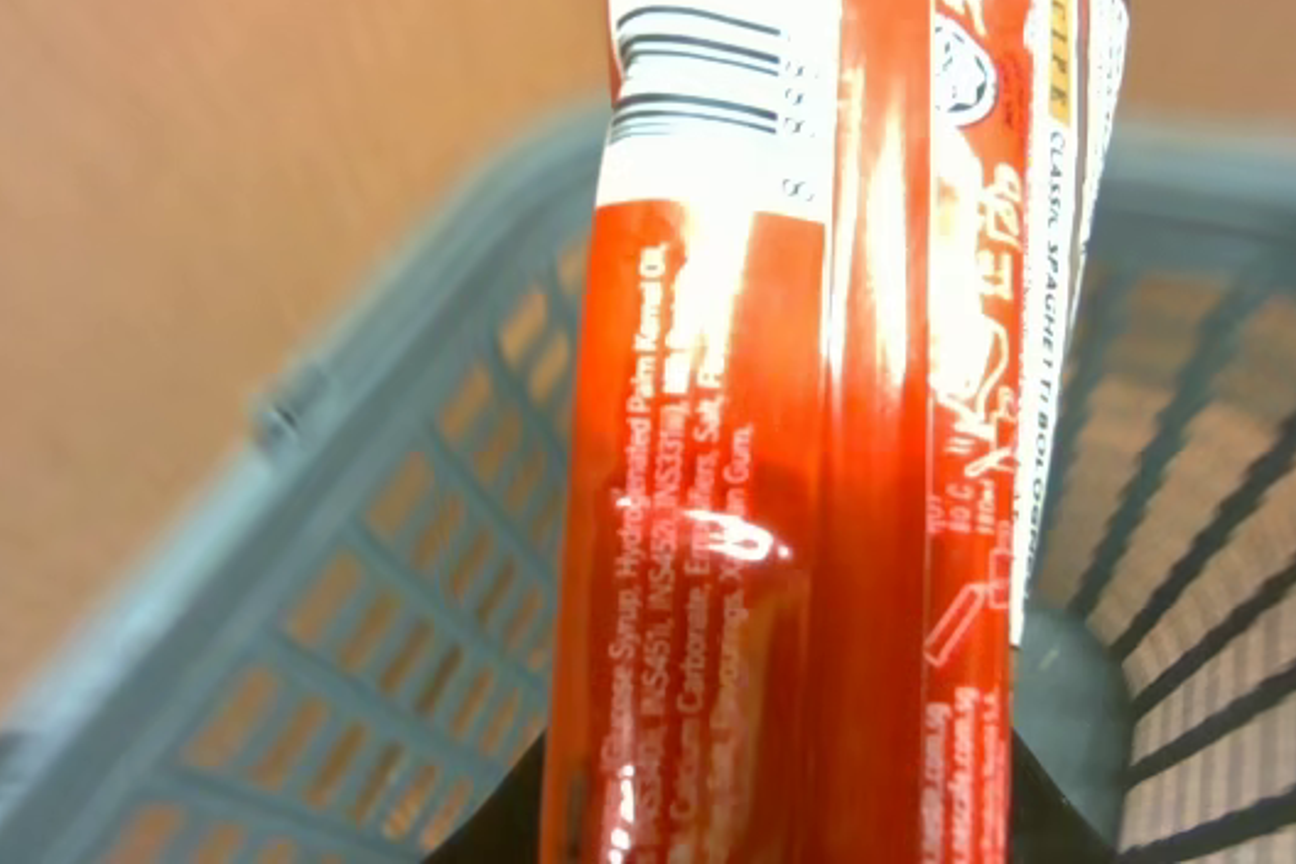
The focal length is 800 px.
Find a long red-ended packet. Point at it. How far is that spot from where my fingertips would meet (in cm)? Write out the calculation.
Where the fingertips would meet: at (744, 707), depth: about 9.5 cm
Long red-ended packet: at (855, 138), depth: about 6.7 cm
Ahead = object depth - fingertip depth = 6.7 - 9.5 = -2.8 cm
Right of the fingertips: about 1.0 cm
Down from the fingertips: about -5.8 cm
Total distance = sqrt(ahead^2 + right^2 + down^2) = sqrt((-2.8)^2 + 1.0^2 + (-5.8)^2) = 6.5 cm
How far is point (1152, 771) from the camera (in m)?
0.301
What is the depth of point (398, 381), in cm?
22.9
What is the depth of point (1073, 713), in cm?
35.6
